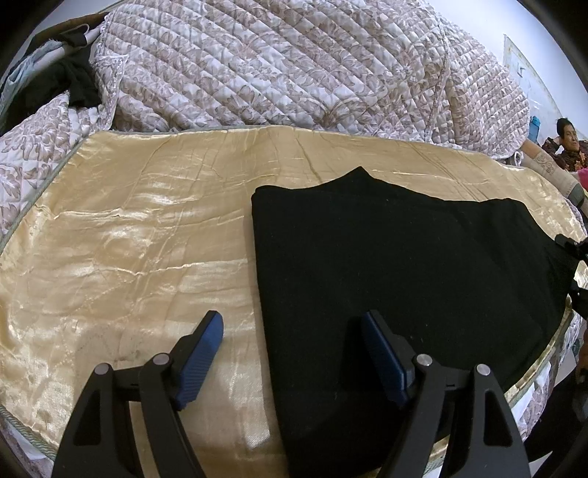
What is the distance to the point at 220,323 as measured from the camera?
10.8cm

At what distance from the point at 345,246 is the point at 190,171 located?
22.1 centimetres

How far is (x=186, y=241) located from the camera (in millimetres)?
170

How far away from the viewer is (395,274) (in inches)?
5.25

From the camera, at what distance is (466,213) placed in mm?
201

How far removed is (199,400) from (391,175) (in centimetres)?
30.9

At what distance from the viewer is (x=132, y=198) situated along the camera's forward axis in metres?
0.201

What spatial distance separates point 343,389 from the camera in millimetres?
89

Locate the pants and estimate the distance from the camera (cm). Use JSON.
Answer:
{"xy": [397, 265], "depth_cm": 13.8}

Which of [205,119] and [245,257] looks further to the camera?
[205,119]

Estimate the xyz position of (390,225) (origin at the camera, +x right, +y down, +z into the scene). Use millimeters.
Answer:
(77, -20, 161)

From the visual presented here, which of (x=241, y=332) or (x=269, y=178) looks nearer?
(x=241, y=332)

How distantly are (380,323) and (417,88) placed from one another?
22.51 inches

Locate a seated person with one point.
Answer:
(567, 141)

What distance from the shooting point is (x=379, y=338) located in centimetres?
8.7

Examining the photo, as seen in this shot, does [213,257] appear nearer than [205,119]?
Yes

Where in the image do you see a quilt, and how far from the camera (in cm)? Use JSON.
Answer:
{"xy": [279, 70], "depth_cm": 34.4}

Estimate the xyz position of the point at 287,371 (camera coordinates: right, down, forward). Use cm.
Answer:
(-0.1, 5.5, 9.5)

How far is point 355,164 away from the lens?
0.921 feet

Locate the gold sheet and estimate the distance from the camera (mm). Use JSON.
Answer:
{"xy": [121, 235], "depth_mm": 166}
